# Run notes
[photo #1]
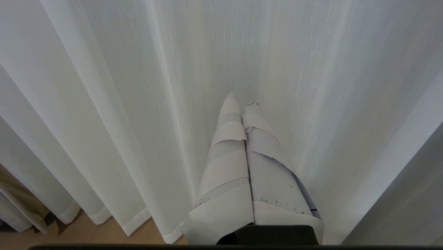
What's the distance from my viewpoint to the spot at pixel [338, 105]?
~41.2 centimeters
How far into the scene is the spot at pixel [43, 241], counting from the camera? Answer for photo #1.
~87.5 centimeters
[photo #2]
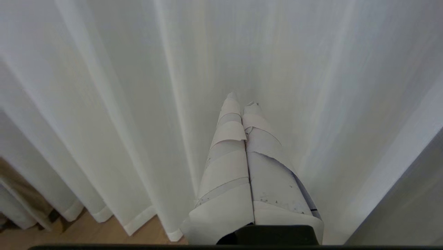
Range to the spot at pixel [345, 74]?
~39.9 centimeters
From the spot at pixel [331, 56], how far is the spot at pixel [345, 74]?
~4.2 centimeters
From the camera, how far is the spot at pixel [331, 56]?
~39.4 centimeters
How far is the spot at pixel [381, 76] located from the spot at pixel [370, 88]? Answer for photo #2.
~2.7 centimeters
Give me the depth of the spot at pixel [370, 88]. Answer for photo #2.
~39.1 centimeters
